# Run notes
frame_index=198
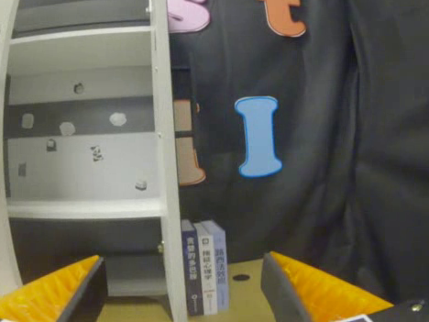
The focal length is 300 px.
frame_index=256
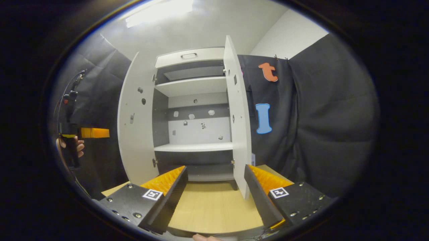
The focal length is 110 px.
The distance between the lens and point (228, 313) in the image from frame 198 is 70 cm.
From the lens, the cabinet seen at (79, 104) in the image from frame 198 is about 84 cm away.
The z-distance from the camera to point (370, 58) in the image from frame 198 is 99 cm.
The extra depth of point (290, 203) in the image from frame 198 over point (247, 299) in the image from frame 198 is 30 cm.
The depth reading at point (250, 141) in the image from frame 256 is 32 cm.
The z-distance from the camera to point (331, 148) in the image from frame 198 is 107 cm.
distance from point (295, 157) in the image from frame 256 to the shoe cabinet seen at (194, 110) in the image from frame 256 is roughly 121 cm
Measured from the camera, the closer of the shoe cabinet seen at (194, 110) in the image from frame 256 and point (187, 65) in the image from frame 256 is point (187, 65) in the image from frame 256.
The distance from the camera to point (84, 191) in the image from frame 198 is 86 cm.
